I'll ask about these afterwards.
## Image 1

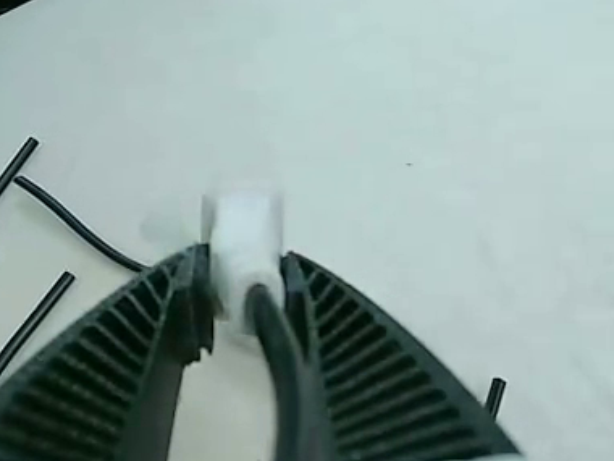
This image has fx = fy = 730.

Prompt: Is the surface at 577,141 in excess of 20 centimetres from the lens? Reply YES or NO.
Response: YES

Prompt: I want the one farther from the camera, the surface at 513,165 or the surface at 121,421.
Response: the surface at 513,165

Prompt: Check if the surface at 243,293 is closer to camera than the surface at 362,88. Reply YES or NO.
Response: YES

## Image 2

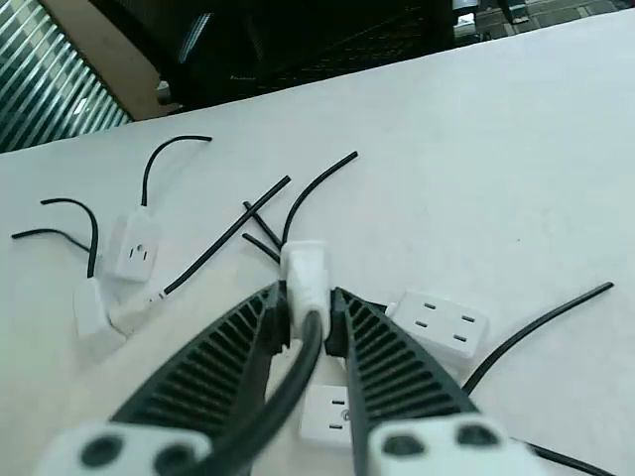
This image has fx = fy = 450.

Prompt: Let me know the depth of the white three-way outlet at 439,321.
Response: 24 centimetres

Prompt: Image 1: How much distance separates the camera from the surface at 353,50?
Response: 32 centimetres

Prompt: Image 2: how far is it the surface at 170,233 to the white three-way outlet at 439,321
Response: 23 centimetres

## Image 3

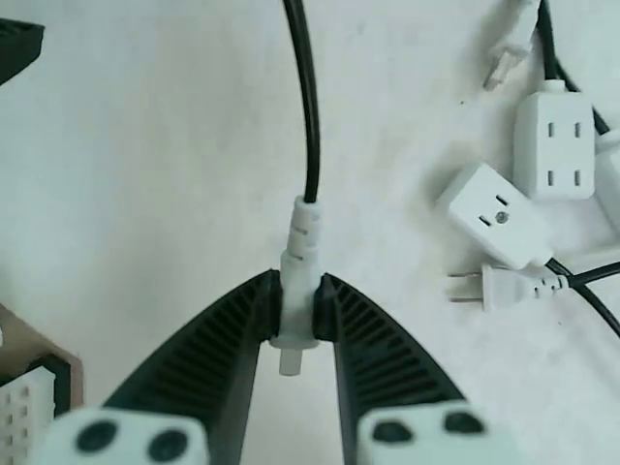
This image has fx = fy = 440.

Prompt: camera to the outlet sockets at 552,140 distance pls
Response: 20 centimetres

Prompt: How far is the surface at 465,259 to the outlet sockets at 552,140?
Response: 7 centimetres

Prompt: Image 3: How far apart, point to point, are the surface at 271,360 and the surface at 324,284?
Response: 11 centimetres

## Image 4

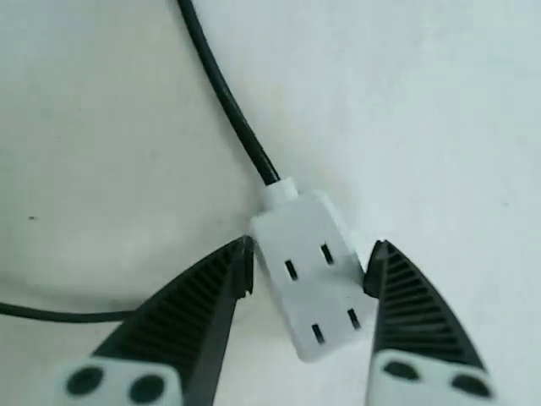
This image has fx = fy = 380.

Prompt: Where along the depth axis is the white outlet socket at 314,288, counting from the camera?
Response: 12 centimetres

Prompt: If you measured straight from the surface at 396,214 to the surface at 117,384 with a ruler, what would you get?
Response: 10 centimetres

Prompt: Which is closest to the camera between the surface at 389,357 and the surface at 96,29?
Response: the surface at 389,357

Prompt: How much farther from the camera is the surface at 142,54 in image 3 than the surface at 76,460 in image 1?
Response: 14 centimetres

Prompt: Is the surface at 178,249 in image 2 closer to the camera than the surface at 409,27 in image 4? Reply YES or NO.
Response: NO

